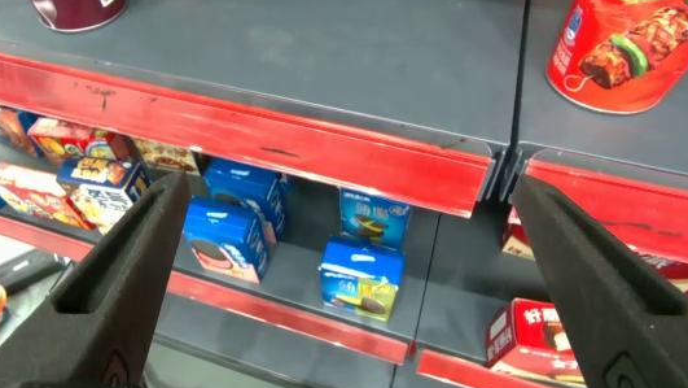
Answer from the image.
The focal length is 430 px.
For pixel (x=57, y=84) versus pixel (x=200, y=213), the deeper object is pixel (x=200, y=213).
Along the camera's viewing axis, pixel (x=204, y=231) is 56 cm out.
Comparing pixel (x=297, y=20) and pixel (x=20, y=218), the smaller distance from the camera belongs to pixel (x=297, y=20).
Of pixel (x=499, y=91) and pixel (x=679, y=312), the one in front from the camera's view is pixel (x=679, y=312).
Pixel (x=57, y=84) lies at a distance from pixel (x=297, y=20) of about 18 cm.
